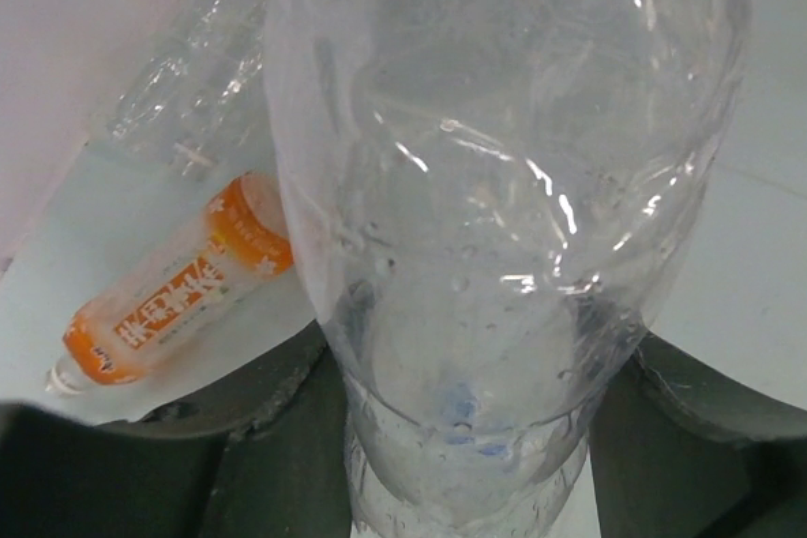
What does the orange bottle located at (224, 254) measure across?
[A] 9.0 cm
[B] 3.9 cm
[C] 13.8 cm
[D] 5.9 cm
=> [D]
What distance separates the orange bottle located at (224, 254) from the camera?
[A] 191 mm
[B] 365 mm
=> [B]
